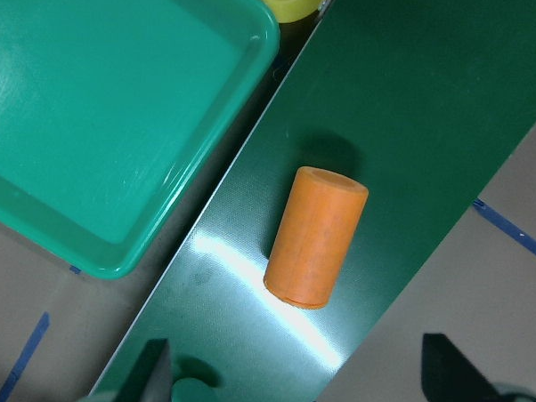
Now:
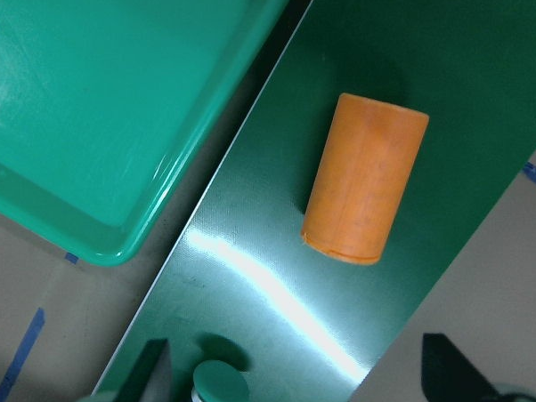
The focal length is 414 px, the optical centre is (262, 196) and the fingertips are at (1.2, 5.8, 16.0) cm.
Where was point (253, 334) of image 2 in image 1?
[224, 356]
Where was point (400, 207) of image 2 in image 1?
[343, 264]
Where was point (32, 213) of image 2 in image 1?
[42, 231]
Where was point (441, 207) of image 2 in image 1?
[385, 257]
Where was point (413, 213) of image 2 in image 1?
[361, 263]
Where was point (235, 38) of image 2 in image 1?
[226, 89]
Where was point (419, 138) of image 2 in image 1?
[359, 210]
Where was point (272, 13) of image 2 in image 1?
[256, 73]
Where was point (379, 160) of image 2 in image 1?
[324, 229]
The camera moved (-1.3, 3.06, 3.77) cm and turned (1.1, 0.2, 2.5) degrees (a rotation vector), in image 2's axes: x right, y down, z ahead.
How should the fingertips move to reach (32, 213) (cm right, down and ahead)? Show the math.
Same point in image 1: (42, 231)
Lens distortion: small
Without the rotation = (42, 231) rotated by (-1.1, -0.2, -2.5) degrees = (42, 249)
Disparity in y = 249 - 213 = 36 px
Pixels from centre = 249 - 196 = 53 px
Depth = (focal length * move down - pixels from centre * move ahead) / disparity = (414 * 3.06 - 53 * 3.77) / 36 = (1266.84 - 199.81) / 36 = 1067.03 / 36 = 29.6 cm
Right of the camera = (x - centre x) * depth / focal length = (32 - 262) * 29.6 / 414 = -16.4 cm
Down from the camera = (y - centre y) * depth / focal length = (213 - 196) * 29.6 / 414 = 1.2 cm
From the fingertips = (right, down, depth) - fingertips = (-16.4, 1.2, 29.6) - (1.2, 5.8, 16.0) = (-17.6, -4.6, 13.6) cm
Between the fingers? no
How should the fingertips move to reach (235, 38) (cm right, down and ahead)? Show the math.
Same point in image 1: (226, 89)
Lens distortion: small
Without the rotation = (226, 89) rotated by (-1.1, -0.2, -2.5) degrees = (220, 99)
Disparity in y = 99 - 38 = 61 px
Pixels from centre = 99 - 196 = -97 px
Depth = (focal length * move down - pixels from centre * move ahead) / disparity = (414 * 3.06 - (-97) * 3.77) / 61 = (1266.84 - (-365.69)) / 61 = 1632.53 / 61 = 26.8 cm
Right of the camera = (x - centre x) * depth / focal length = (235 - 262) * 26.8 / 414 = -1.7 cm
Down from the camera = (y - centre y) * depth / focal length = (38 - 196) * 26.8 / 414 = -10.2 cm
From the fingertips = (right, down, depth) - fingertips = (-1.7, -10.2, 26.8) - (1.2, 5.8, 16.0) = (-2.9, -16.0, 10.8) cm
Between the fingers? no
